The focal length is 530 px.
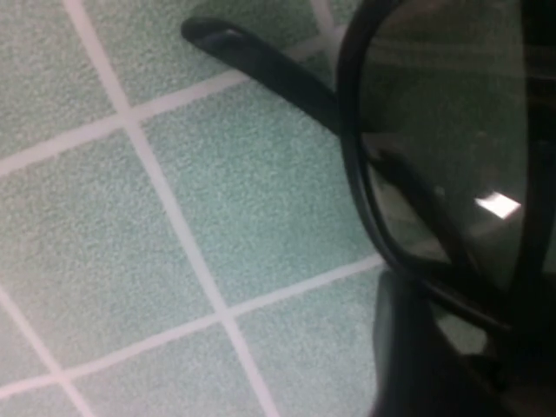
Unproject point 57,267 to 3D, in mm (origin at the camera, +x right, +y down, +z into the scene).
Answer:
(-48, 10, 116)

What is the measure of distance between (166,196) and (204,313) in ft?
0.100

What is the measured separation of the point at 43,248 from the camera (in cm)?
11.4

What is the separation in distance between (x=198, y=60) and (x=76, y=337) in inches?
2.76

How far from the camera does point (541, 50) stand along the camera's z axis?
10.3cm

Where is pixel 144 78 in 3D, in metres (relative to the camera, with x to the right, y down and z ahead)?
(-0.025, -0.027, 0.101)

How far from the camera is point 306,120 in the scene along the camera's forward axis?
0.106 metres

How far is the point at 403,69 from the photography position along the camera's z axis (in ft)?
0.338

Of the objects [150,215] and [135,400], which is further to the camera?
[135,400]

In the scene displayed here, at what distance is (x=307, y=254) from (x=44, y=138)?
5.9 centimetres

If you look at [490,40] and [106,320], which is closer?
[490,40]

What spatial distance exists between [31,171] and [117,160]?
0.017 m

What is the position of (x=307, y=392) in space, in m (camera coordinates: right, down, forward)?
(0.008, 0.044, 0.136)

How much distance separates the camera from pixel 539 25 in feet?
0.331

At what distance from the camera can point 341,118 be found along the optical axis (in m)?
0.104

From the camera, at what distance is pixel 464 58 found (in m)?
0.103

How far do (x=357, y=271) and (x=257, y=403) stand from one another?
0.045 meters

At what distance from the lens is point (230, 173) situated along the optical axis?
110mm

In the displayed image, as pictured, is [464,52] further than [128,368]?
No

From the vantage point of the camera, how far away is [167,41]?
98 mm
